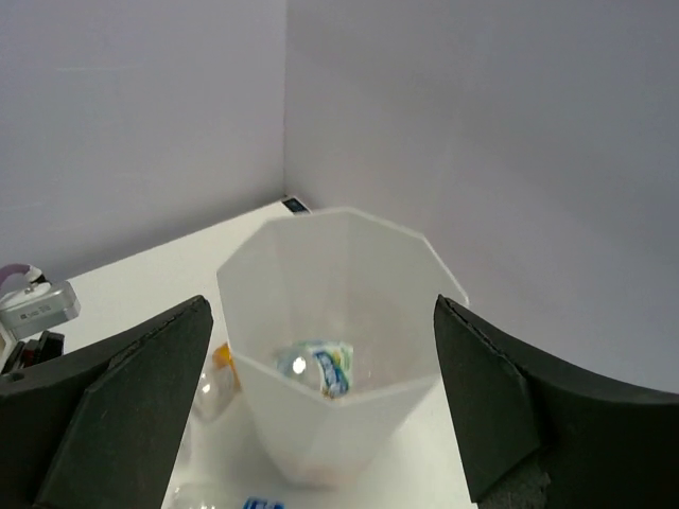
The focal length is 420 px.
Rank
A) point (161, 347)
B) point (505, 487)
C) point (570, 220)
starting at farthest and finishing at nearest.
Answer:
point (570, 220)
point (161, 347)
point (505, 487)

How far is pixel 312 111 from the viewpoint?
2.498ft

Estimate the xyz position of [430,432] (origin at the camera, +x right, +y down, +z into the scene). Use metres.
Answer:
(0.125, 0.238, 0.574)

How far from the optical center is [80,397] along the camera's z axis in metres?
0.07

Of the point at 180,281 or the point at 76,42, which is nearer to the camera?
the point at 76,42

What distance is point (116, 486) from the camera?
8.8 centimetres

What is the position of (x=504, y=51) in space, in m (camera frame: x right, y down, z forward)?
(0.179, -0.228, 0.449)

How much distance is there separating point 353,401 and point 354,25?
0.54 meters

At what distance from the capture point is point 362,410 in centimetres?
30.9

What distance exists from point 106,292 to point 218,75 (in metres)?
0.41

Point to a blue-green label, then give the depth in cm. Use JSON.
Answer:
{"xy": [324, 365], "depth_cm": 42.9}

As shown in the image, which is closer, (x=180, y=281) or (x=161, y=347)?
(x=161, y=347)

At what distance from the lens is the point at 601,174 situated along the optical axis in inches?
16.45

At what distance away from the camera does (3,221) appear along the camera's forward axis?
0.62m

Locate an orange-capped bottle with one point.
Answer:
[221, 356]

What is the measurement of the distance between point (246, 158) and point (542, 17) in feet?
1.91

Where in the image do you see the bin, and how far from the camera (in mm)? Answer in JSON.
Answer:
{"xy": [350, 446], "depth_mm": 383}

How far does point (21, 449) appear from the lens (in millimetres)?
62

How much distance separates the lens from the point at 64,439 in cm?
7.1
